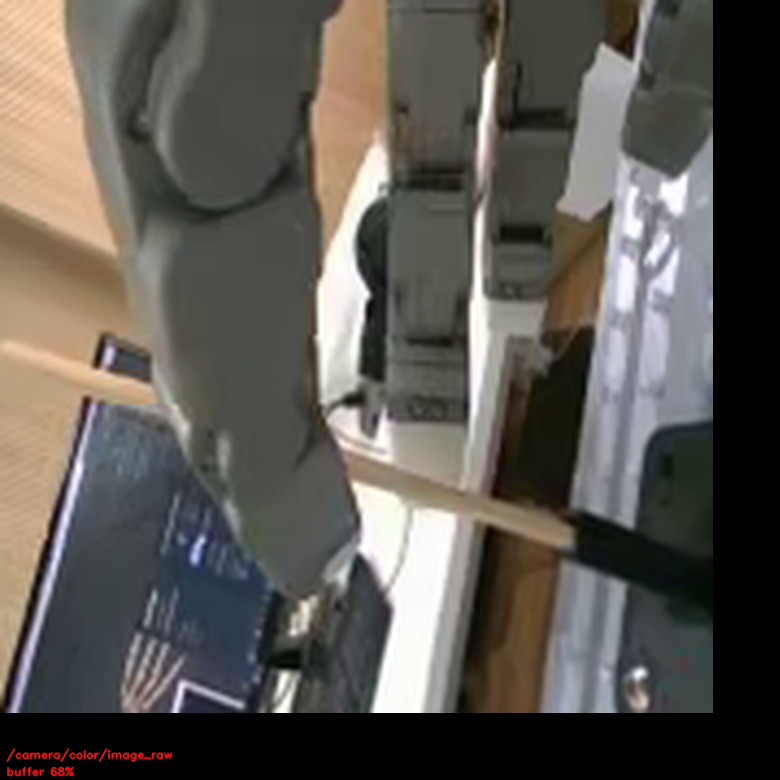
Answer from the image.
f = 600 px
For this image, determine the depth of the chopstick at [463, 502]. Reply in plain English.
The depth is 0.16 m.
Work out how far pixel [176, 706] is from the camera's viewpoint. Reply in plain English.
Around 0.83 m.
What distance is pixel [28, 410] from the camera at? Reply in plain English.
The camera is 2.42 m from pixel [28, 410].
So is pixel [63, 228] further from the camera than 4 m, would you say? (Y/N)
N
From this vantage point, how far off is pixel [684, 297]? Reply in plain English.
Pixel [684, 297] sits about 0.21 m away.
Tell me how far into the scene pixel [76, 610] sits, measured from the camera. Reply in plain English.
It's roughly 0.83 m from the lens.
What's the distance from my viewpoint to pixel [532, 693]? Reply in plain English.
It's roughly 1.57 m from the lens.
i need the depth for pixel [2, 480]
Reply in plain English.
The depth is 2.38 m.
